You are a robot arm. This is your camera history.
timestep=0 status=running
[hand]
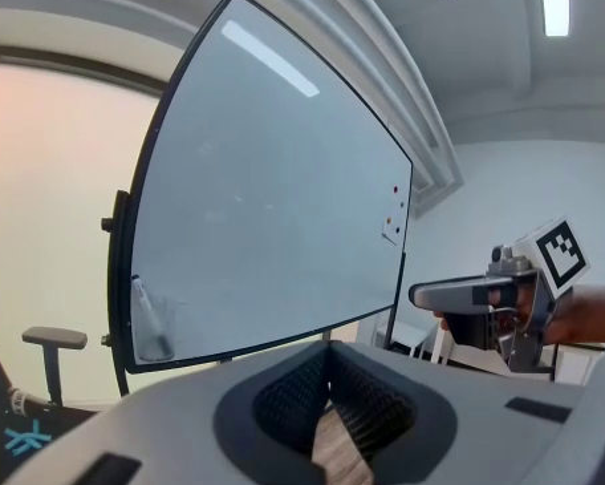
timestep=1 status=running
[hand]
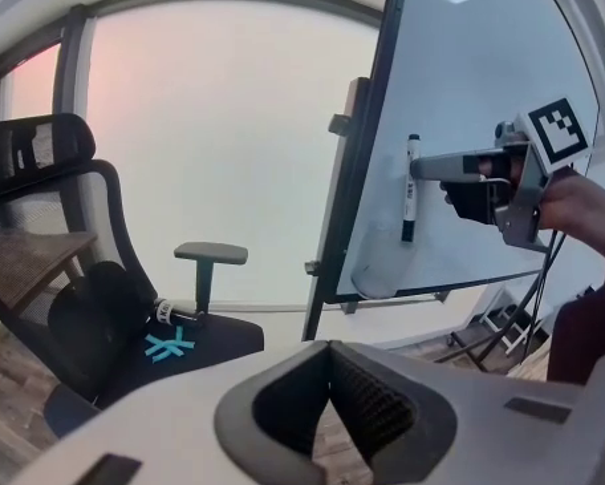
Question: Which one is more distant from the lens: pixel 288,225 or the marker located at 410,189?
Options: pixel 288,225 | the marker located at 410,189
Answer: pixel 288,225

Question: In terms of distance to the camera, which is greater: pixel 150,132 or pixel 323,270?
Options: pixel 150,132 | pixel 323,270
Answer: pixel 150,132

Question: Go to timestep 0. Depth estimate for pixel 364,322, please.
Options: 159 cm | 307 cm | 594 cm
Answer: 159 cm

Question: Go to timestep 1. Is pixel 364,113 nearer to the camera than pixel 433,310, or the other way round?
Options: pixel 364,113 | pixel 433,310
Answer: pixel 364,113

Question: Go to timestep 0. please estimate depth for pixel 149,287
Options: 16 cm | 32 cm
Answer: 32 cm

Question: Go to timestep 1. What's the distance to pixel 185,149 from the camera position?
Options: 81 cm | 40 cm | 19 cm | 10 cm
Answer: 81 cm

